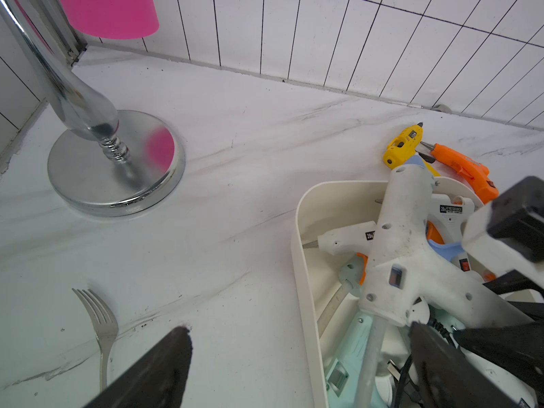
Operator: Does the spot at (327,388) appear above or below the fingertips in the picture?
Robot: The spot at (327,388) appears below the fingertips in the picture.
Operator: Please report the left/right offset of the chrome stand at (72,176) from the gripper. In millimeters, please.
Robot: It comes to 257 millimeters to the left.
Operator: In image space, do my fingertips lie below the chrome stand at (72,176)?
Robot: Yes.
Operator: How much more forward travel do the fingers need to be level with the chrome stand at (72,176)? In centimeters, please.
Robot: Something like 18.9 centimeters.
